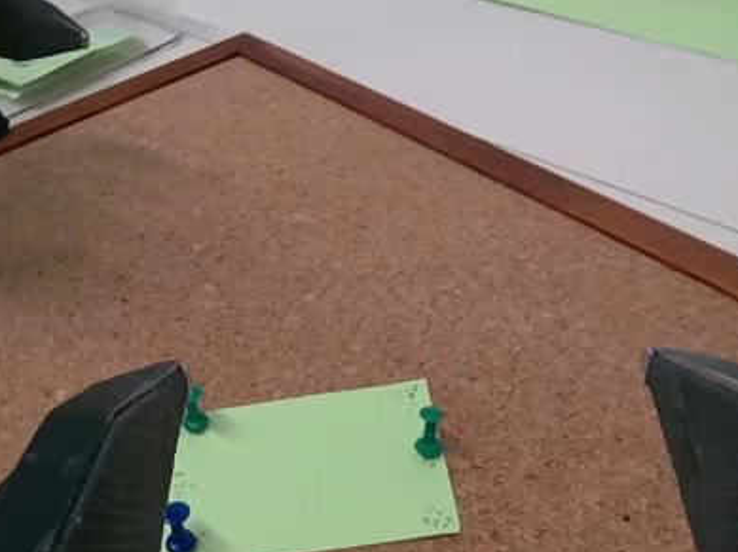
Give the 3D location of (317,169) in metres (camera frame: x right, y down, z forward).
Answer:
(-0.021, -0.044, 0.314)

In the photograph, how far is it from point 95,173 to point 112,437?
26.9cm

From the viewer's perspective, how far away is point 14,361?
235 millimetres

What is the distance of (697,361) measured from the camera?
9.2cm

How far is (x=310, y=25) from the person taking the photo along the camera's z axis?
46.4cm

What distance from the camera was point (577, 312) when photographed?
9.58 inches

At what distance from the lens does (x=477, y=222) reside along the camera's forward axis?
0.923ft

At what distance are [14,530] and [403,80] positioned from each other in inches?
14.35

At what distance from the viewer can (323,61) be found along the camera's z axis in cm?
42.2

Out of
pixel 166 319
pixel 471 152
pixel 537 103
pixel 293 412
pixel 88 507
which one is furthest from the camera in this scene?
pixel 537 103

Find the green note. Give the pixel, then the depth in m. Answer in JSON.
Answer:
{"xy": [313, 469], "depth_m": 0.200}

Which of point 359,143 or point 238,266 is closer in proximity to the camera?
point 238,266

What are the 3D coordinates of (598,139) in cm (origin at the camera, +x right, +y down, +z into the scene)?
(10.5, -6.2, 34.8)

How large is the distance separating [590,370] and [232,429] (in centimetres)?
10.7

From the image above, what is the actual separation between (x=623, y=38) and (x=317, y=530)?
13.83 inches

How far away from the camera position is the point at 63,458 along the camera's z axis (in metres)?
0.070

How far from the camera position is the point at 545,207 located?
28.8 centimetres

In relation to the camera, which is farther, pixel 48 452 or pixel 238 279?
pixel 238 279
